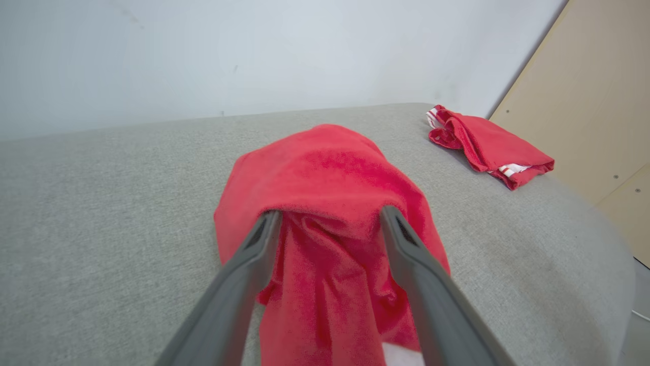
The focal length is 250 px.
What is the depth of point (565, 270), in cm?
24.1
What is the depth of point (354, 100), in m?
0.70
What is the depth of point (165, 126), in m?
0.28
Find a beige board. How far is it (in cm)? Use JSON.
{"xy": [583, 102], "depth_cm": 90.8}
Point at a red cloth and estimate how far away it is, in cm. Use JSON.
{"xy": [325, 163], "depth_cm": 11.6}
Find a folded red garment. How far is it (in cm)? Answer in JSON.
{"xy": [488, 144], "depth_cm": 37.5}
